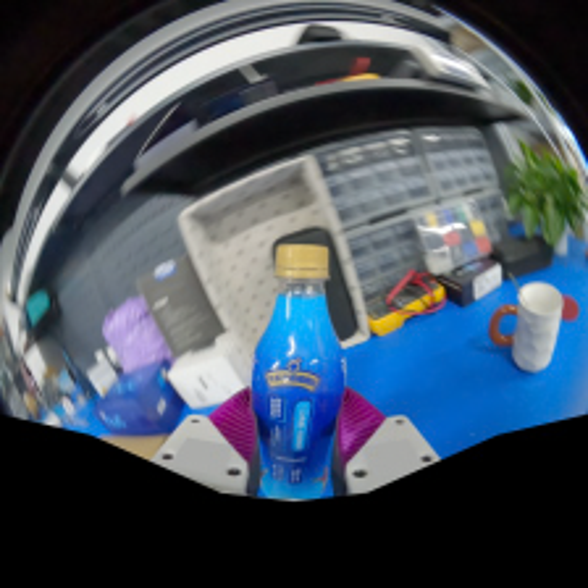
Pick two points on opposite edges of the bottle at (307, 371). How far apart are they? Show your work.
Real size: about 4.5 cm
Opposite edges: (253, 371), (345, 371)
Size in the image = 345 - 253 = 92 px
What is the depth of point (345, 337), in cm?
41.2
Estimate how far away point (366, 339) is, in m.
0.412
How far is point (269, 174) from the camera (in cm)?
33.9
